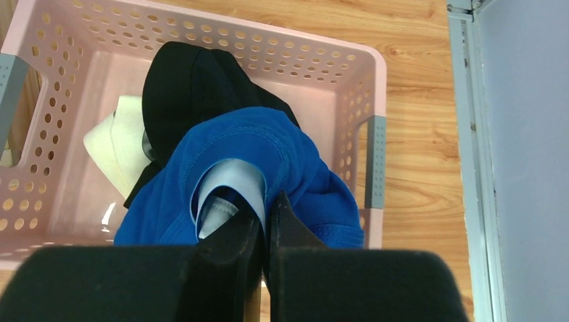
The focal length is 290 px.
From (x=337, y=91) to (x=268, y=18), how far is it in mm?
120

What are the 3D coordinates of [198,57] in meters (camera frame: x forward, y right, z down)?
(0.230, -0.066, -0.082)

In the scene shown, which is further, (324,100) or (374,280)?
(324,100)

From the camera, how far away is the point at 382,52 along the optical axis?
1.178 feet

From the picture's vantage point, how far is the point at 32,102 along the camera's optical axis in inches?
9.42

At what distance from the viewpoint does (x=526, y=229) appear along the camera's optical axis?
0.361m

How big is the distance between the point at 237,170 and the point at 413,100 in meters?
0.311

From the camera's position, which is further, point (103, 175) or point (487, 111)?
point (487, 111)

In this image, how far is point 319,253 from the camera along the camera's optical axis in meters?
0.033

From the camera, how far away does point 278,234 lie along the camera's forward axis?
0.086 metres

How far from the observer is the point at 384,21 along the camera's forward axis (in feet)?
1.208

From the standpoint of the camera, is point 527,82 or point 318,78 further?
point 527,82

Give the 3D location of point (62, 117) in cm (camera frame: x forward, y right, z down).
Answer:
(25.9, -19.9, -3.8)

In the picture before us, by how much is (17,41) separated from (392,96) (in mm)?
357

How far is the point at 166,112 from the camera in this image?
0.231 meters

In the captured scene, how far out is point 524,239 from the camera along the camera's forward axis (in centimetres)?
36.3

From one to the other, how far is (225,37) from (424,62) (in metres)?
0.258
